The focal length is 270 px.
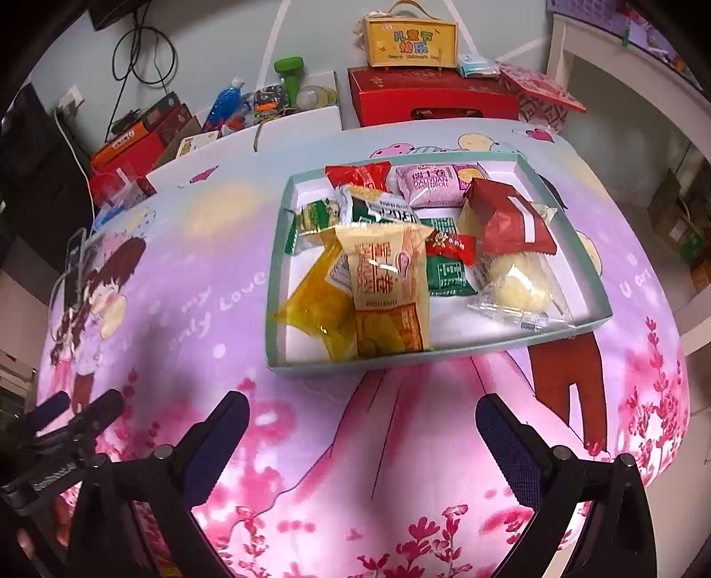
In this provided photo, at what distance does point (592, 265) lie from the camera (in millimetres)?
179

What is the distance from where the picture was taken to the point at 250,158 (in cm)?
37.4

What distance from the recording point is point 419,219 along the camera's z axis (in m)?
0.211

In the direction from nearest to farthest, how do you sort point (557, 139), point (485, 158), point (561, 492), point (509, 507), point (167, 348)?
point (561, 492) → point (509, 507) → point (167, 348) → point (485, 158) → point (557, 139)

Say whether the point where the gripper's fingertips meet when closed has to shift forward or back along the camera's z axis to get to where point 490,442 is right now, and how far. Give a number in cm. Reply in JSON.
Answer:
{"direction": "back", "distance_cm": 3.9}

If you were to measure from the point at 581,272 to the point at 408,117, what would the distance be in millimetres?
397

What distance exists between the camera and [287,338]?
0.223m

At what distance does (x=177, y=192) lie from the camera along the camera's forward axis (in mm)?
364

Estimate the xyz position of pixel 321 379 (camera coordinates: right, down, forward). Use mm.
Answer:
(-30, 51, 206)

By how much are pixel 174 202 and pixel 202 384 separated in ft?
1.083

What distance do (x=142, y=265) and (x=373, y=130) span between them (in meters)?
0.410

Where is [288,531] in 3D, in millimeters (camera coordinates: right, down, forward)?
(-54, 166, 154)

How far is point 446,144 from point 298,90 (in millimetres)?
445

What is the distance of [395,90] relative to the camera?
35.9 cm

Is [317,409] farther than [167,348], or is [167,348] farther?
[167,348]

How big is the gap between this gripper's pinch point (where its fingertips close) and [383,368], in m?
0.076

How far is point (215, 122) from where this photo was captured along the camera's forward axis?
0.474 metres

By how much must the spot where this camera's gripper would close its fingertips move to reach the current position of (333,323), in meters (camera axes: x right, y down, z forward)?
(-0.020, -0.030, 0.061)

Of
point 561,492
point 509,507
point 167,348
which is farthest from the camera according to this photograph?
point 167,348

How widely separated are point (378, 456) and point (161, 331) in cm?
25.7

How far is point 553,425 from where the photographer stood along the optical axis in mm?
157

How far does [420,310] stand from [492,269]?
63 mm

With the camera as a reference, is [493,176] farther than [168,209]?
No

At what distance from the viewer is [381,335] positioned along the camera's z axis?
0.181 metres

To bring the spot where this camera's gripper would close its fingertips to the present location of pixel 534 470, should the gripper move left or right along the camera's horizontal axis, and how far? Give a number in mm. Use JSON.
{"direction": "right", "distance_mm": 50}

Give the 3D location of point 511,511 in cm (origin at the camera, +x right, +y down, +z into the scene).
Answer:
(11.1, 14.5, 13.7)
